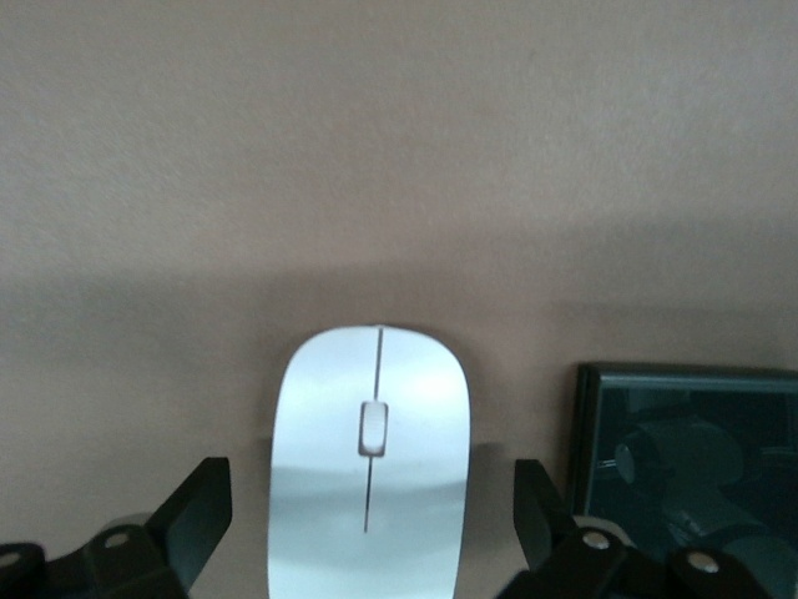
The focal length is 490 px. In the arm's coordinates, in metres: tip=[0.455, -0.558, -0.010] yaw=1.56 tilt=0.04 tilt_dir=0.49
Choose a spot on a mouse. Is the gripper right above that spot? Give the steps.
Mouse: pixel (369, 469)
Where the gripper would land: (372, 487)
Gap right in the picture ≈ 0.002 m
Gap up in the picture ≈ 0.021 m
Picture right, in the arm's axes = (cos(yaw), sin(yaw)) = (cos(1.56), sin(1.56)) = (0.011, 1.000)
Picture up, in the arm's axes = (-sin(yaw), cos(yaw)) = (-1.000, 0.011)
Move = gap right * picture right + gap up * picture up = 0.002 * (0.011, 1.000) + 0.021 * (-1.000, 0.011) = (-0.021, 0.002) m
Target = tip + move = (0.455, -0.558) + (-0.021, 0.002) = (0.434, -0.556) m
Distance to move = sqrt((-0.021)^2 + 0.002^2) = 0.021 m
Lined up (within 0.02 m)? 0.021 >= 0.02, so no
